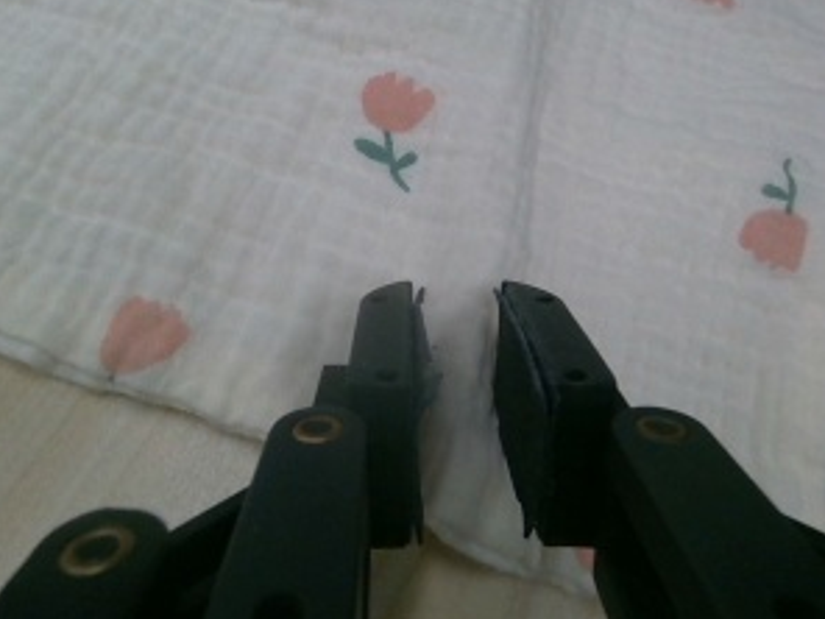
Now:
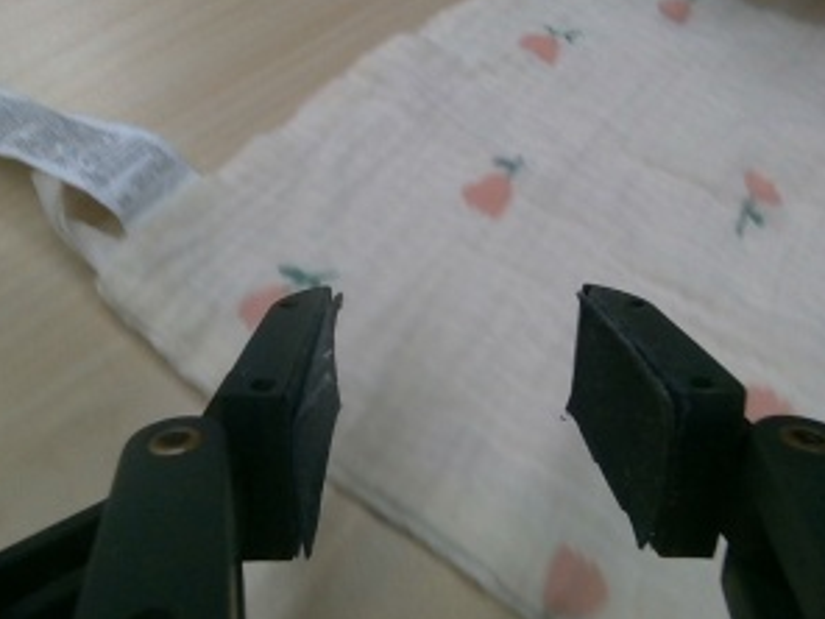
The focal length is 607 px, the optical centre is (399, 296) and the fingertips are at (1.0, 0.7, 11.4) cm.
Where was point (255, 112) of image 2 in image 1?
out of view
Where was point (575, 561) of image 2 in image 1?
[146, 308]
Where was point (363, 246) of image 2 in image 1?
out of view
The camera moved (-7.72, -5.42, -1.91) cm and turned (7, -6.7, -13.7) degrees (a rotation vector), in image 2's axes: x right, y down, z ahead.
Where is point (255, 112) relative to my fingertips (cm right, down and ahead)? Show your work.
Match in image 1: out of view, so can't triangulate
Depth by eye ~ 19.9 cm
Right of the camera = (x - centre x) * depth / focal length = (255 - 399) * 19.9 / 607 = -4.7 cm
Down from the camera = (y - centre y) * depth / focal length = (112 - 296) * 19.9 / 607 = -6.0 cm
Offset = (right, down, depth) - fingertips = (-4.7, -6.0, 19.9) - (1.0, 0.7, 11.4) = (-5.7, -6.7, 8.5) cm
Is that point where the fingertips would close? no
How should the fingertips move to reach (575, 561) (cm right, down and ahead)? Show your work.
Match in image 1: (146, 308)
Lens distortion: small
Without the rotation = (146, 308) rotated by (-7, 6.7, 13.7) degrees = (220, 330)
Shift in x = 220 - 575 = -355 px
Pixels from centre = 220 - 399 = -179 px
Depth = (focal length * move right - pixels from centre * move ahead) / shift = (607 * (-7.72) - (-179) * (-1.91)) / (-355) = (-4686.04 - 341.89) / (-355) = -5027.93 / (-355) = 14.2 cm
Right of the camera = (x - centre x) * depth / focal length = (575 - 399) * 14.2 / 607 = 4.1 cm
Down from the camera = (y - centre y) * depth / focal length = (561 - 296) * 14.2 / 607 = 6.2 cm
Offset = (right, down, depth) - fingertips = (4.1, 6.2, 14.2) - (1.0, 0.7, 11.4) = (3.1, 5.5, 2.8) cm
Is that point where the fingertips would close? no
